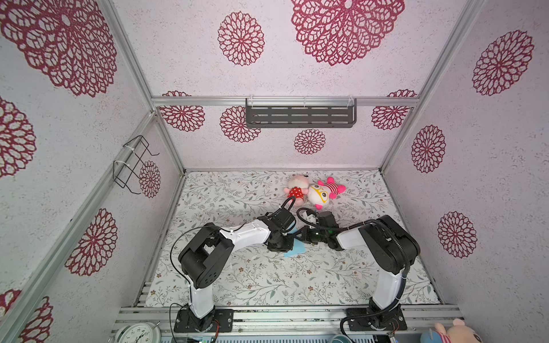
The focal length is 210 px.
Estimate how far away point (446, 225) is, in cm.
84.1
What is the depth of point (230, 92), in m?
0.934
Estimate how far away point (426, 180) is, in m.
0.947
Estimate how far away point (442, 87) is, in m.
0.860
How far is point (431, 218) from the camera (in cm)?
92.3
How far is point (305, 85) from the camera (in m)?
0.917
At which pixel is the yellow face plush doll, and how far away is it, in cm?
(319, 194), 102.3 cm
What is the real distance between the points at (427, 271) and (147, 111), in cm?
141.5
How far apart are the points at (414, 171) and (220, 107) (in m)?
0.971
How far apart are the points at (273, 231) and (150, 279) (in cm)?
58.9
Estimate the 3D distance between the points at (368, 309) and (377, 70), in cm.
90.5
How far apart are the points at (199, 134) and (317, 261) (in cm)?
84.6
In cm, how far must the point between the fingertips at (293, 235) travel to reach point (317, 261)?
15.6
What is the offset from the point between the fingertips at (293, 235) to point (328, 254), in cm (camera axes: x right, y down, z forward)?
14.8, 7.4, -5.4
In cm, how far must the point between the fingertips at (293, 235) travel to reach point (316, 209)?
17.4
